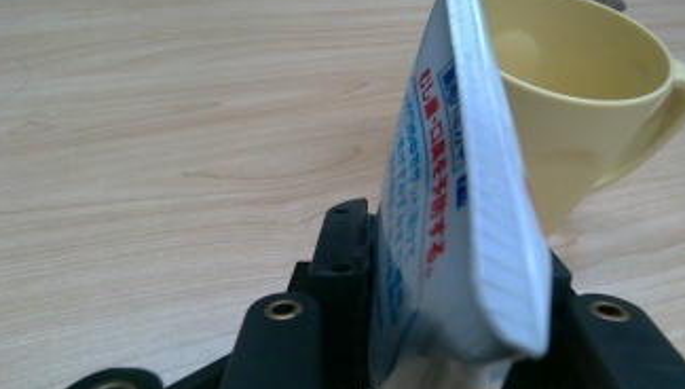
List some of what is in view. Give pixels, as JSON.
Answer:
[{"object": "tube", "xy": [461, 201]}, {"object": "yellow mug", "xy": [580, 94]}]

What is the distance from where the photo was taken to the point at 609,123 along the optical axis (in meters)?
0.15

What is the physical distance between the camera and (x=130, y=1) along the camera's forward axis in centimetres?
36.7

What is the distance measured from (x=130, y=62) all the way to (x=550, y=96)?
0.27 metres

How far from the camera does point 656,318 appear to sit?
20.6cm

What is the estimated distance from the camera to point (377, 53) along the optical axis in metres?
0.34

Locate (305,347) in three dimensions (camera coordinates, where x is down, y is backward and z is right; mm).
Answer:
(22, -64, -5)

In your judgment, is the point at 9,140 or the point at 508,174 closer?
the point at 508,174

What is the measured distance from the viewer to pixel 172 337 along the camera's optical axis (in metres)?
0.19

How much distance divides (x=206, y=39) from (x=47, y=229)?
0.584ft

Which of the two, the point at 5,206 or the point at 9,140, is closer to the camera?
the point at 5,206

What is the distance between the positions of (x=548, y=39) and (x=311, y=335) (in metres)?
0.20

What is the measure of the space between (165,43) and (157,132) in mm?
95

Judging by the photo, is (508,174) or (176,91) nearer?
(508,174)

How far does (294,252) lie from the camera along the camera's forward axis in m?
0.22

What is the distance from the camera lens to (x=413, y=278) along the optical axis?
2.69 inches

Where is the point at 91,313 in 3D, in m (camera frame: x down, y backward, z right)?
(0.050, -0.196, -0.104)

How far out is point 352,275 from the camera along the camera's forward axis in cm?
8.0
